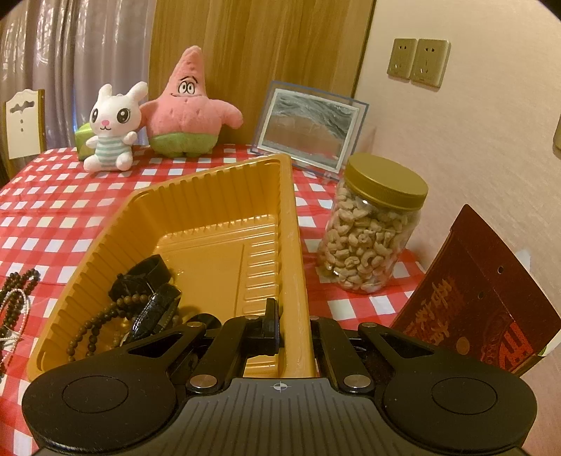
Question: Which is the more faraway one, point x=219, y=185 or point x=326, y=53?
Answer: point x=326, y=53

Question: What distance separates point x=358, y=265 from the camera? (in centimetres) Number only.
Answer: 27.4

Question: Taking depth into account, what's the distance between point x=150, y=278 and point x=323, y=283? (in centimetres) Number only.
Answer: 18.7

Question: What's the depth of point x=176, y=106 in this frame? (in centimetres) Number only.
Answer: 42.7

